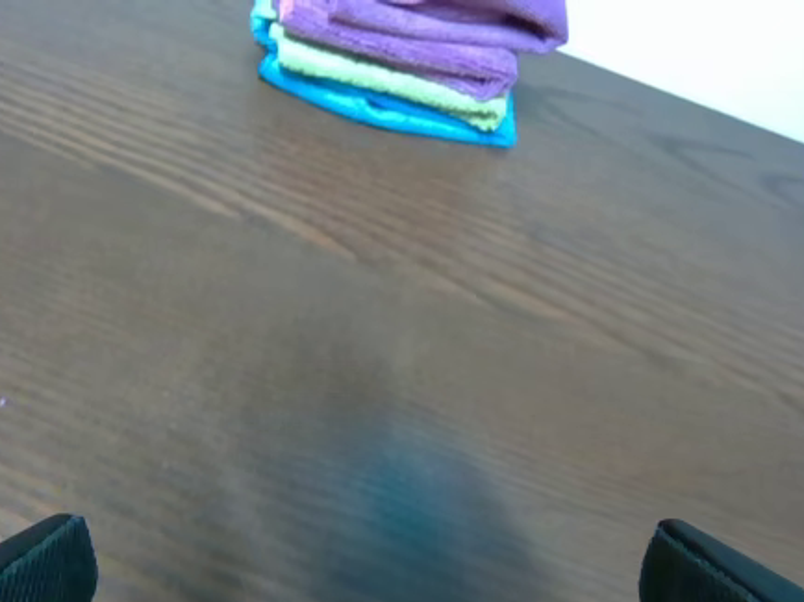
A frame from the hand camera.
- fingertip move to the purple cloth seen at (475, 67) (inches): 2.7 right, 2.3 up and 12.7 forward
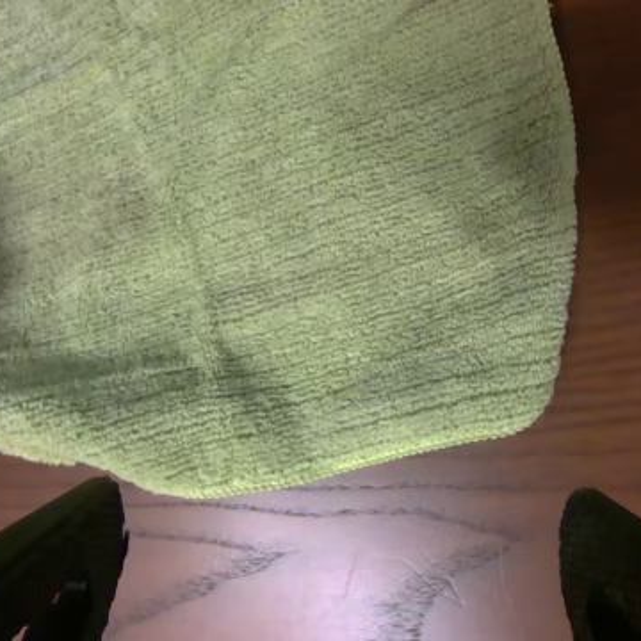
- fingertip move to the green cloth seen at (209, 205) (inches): 2.0 left, 0.8 up and 5.7 forward
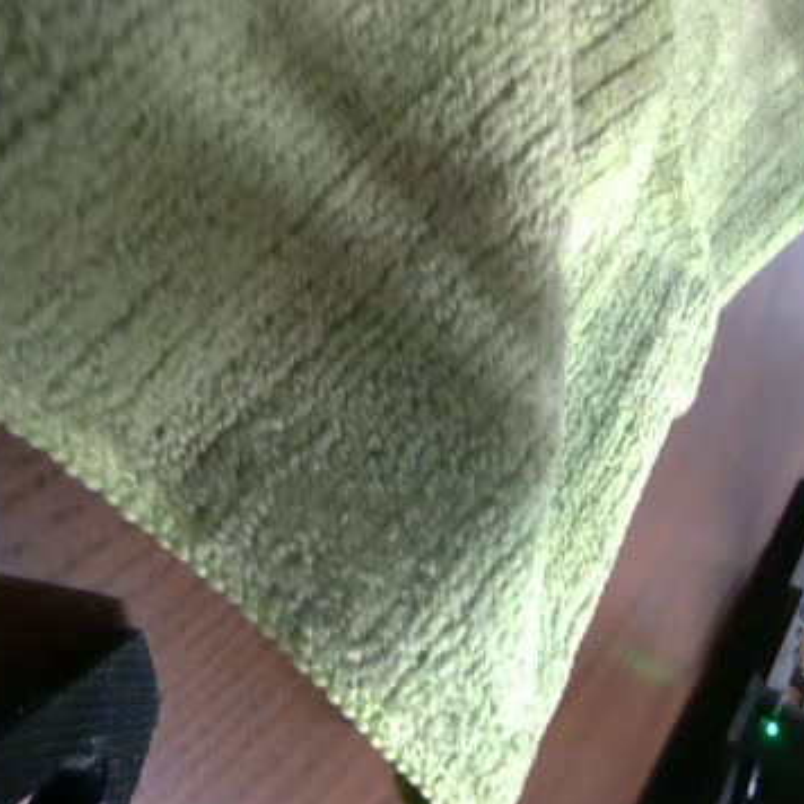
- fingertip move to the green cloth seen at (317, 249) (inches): 0.8 left, 1.9 up and 1.0 forward
